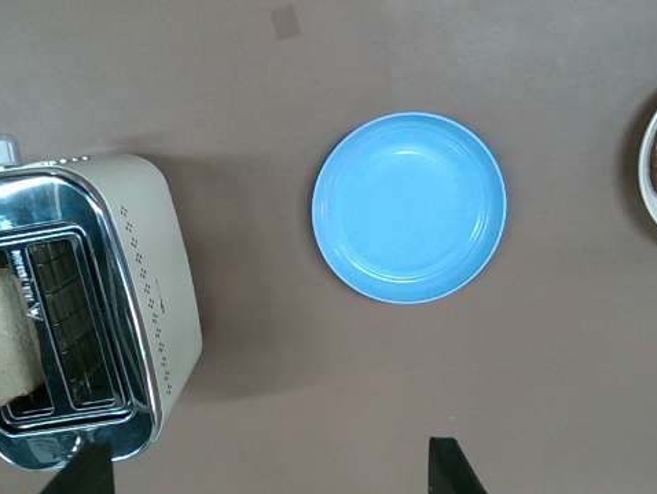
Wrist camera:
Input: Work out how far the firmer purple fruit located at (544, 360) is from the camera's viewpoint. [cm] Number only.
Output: No firmer purple fruit visible.
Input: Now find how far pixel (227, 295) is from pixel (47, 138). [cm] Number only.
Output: 25.3
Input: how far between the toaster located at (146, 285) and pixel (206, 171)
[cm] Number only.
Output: 17.0
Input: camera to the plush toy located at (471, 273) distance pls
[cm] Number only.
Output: Plush toy not found.
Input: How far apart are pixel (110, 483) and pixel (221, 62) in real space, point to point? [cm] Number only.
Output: 46.5
